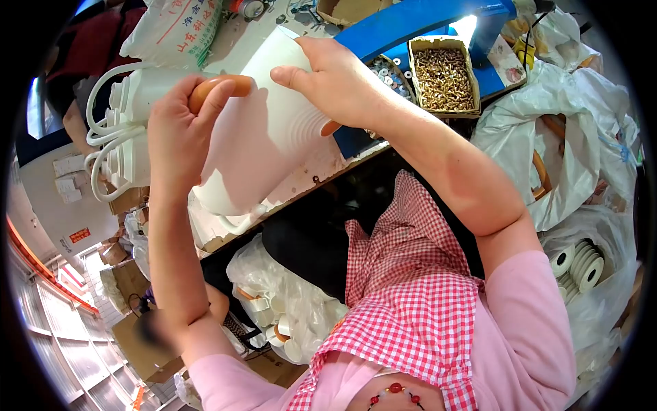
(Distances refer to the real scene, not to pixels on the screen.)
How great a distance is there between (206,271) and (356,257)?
2.755 ft

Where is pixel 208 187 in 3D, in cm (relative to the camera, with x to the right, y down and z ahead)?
(-18.4, -4.0, 28.2)

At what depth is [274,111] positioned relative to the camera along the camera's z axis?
0.659ft

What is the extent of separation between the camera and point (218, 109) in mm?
157

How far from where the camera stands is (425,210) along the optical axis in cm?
42.8

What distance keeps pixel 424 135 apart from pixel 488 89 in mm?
262

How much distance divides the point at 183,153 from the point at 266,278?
0.543 metres

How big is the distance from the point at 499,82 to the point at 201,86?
44.3 cm

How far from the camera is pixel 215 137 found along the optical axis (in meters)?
0.223

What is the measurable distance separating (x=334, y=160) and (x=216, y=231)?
1.824 ft

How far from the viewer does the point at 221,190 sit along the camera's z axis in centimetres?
28.0

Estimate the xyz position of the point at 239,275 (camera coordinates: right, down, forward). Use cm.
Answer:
(-31.4, 21.6, 66.9)

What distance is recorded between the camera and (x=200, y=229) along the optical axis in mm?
797

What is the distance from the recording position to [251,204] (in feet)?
1.108

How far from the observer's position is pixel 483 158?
165 millimetres

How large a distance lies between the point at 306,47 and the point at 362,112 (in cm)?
8.5

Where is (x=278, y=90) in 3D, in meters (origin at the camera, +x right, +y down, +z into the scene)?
(-0.052, -0.126, 0.185)

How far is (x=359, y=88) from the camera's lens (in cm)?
14.2
